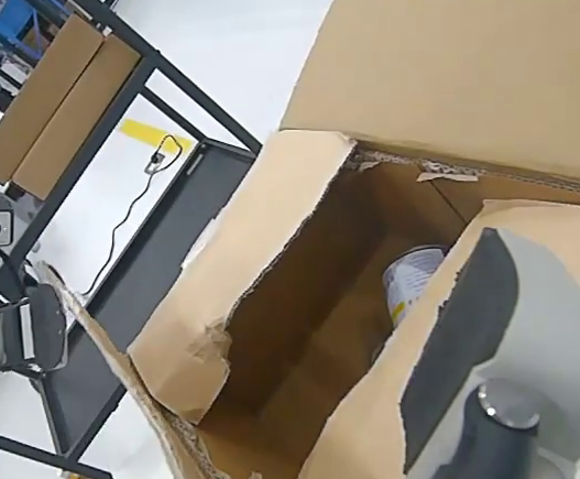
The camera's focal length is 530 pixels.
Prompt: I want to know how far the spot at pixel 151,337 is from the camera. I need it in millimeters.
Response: 422

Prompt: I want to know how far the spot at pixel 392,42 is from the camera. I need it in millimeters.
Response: 378

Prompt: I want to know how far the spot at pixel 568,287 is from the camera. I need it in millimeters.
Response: 88

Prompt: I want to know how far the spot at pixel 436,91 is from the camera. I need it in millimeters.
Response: 335

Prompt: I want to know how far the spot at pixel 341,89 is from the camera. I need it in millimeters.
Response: 405

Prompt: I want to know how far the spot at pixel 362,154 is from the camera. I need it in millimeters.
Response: 401

